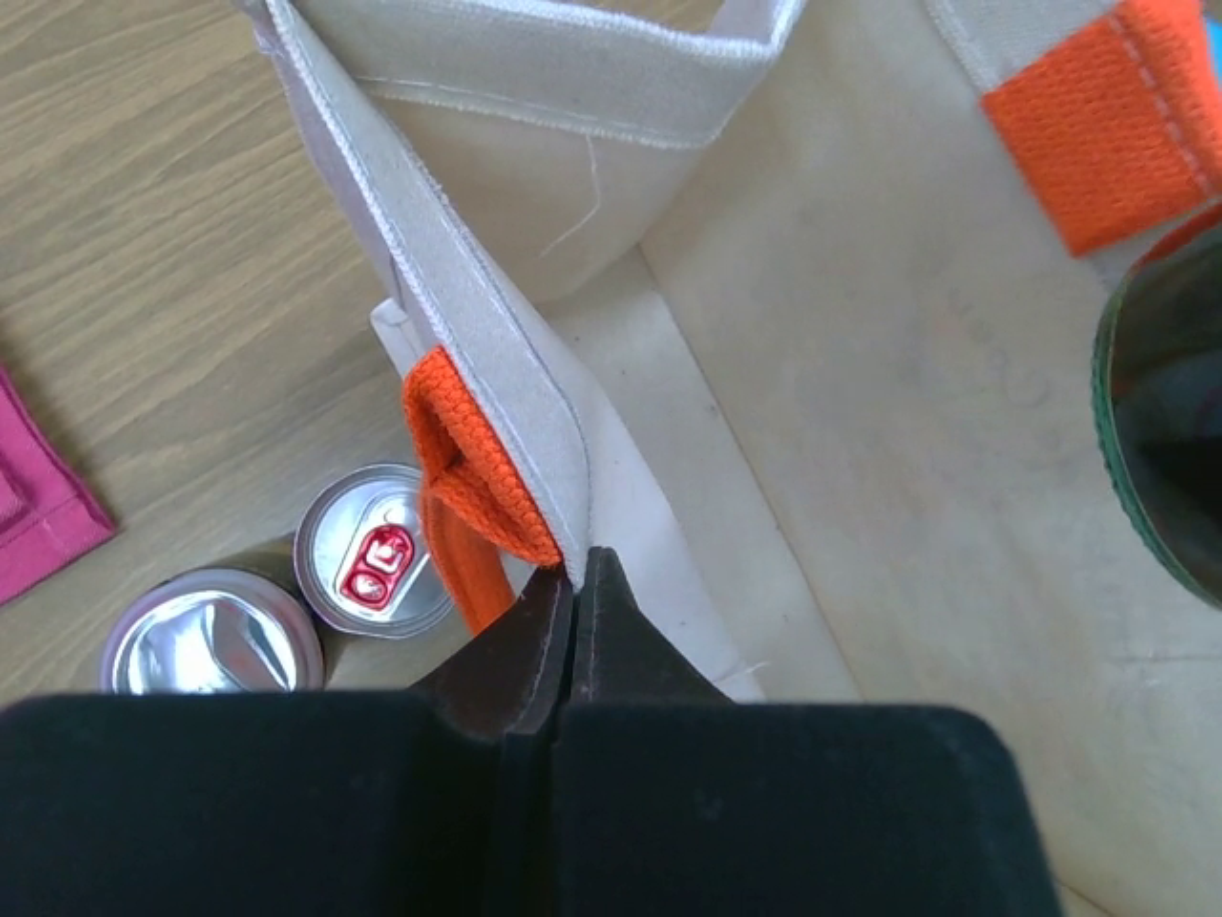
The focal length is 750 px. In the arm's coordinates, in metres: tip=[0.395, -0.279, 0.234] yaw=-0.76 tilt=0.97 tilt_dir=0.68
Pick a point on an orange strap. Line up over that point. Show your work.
Orange strap: at (478, 505)
Spot straight below the gripper: (516, 544)
Error right in the picture ≈ -0.021 m
Error up in the picture ≈ 0.010 m
Picture right, in the arm's axes = (cos(yaw), sin(yaw)) = (cos(-0.76), sin(-0.76)) = (0.725, -0.689)
Picture up, in the arm's axes = (-sin(yaw), cos(yaw)) = (0.689, 0.725)
Move = error right × picture right + error up × picture up = -0.021 × (0.725, -0.689) + 0.010 × (0.689, 0.725) = (-0.008, 0.022) m
New position = tip + move = (0.395, -0.279) + (-0.008, 0.022) = (0.387, -0.257) m
Distance to move = √((-0.008)² + 0.022²) = 0.023 m
Lined up before moving (within 0.02 m)? 0.023 ≥ 0.02, so no
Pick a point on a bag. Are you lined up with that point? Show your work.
Bag: at (940, 239)
Spot straight below the gripper: (516, 544)
Error right in the picture ≈ 0.109 m
Error up in the picture ≈ 0.090 m
Picture right, in the arm's axes = (cos(yaw), sin(yaw)) = (cos(-0.76), sin(-0.76)) = (0.725, -0.689)
Picture up, in the arm's axes = (-sin(yaw), cos(yaw)) = (0.689, 0.725)
Move = error right × picture right + error up × picture up = 0.109 × (0.725, -0.689) + 0.090 × (0.689, 0.725) = (0.141, -0.010) m
New position = tip + move = (0.395, -0.279) + (0.141, -0.010) = (0.536, -0.289) m
Distance to move = √(0.141² + (-0.010)²) = 0.141 m
Lined up (within 0.02 m)? 0.141 ≥ 0.02, so no
